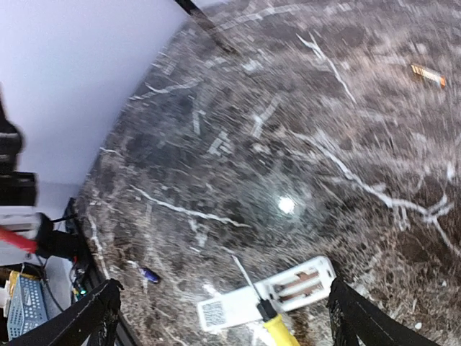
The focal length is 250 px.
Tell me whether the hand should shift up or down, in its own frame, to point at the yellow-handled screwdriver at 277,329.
down
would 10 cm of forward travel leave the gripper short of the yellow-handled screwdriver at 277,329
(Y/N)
N
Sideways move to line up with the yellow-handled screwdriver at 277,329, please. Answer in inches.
right 1.8
